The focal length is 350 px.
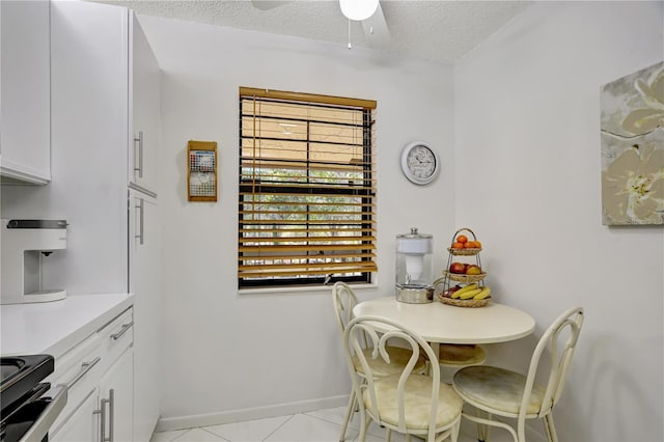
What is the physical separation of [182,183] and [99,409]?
1.34 metres

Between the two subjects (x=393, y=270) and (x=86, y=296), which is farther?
(x=393, y=270)

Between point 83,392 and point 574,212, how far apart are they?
7.41 ft

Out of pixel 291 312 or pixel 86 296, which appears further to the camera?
pixel 291 312

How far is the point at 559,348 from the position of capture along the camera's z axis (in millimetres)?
1896

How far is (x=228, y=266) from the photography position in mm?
2295

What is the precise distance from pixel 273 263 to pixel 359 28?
168 cm

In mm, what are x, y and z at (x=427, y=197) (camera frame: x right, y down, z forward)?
(749, -182, 2727)

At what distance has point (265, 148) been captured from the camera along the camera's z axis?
2.43 metres

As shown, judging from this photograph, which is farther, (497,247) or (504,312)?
(497,247)

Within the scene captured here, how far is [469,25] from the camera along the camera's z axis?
229 centimetres

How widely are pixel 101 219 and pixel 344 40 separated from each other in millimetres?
1919

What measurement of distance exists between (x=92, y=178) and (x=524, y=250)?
2372 millimetres

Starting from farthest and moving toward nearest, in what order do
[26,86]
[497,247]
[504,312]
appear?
[497,247], [504,312], [26,86]

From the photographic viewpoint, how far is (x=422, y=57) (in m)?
2.70

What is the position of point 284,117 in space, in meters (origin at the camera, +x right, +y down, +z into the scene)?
(-0.33, -0.73, 2.47)

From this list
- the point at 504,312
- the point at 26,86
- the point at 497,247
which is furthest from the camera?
the point at 497,247

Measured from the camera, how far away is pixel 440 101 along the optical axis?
9.09 feet

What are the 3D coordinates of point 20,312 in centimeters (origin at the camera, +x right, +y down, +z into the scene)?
(-115, 34, 129)

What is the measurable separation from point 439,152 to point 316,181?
1019mm

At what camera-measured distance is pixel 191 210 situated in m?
2.23

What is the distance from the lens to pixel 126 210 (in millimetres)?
1609

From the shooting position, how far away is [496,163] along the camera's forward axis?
2.37 m
